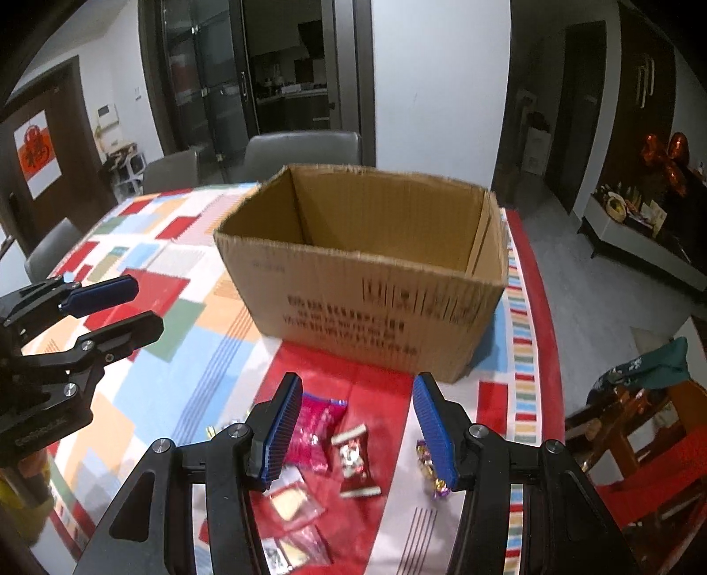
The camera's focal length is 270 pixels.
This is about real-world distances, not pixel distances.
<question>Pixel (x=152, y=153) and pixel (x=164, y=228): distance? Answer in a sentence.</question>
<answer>A string stretched from pixel (x=152, y=153) to pixel (x=164, y=228) would measure 169.4 centimetres.</answer>
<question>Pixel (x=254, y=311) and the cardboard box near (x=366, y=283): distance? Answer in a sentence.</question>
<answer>A string stretched from pixel (x=254, y=311) to the cardboard box near (x=366, y=283) would measure 14.8 centimetres.</answer>
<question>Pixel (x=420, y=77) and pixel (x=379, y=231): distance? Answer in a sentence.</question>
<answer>A string stretched from pixel (x=420, y=77) to pixel (x=379, y=231) would measure 106.5 centimetres.</answer>
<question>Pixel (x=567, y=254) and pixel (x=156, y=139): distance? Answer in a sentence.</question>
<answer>A string stretched from pixel (x=567, y=254) to pixel (x=156, y=139) would measure 310.0 centimetres.</answer>
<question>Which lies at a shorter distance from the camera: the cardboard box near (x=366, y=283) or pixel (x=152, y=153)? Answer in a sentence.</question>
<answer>In the depth comparison of the cardboard box near (x=366, y=283) and pixel (x=152, y=153), the closer one is the cardboard box near (x=366, y=283).</answer>
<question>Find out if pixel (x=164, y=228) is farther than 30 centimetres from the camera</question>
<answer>yes</answer>
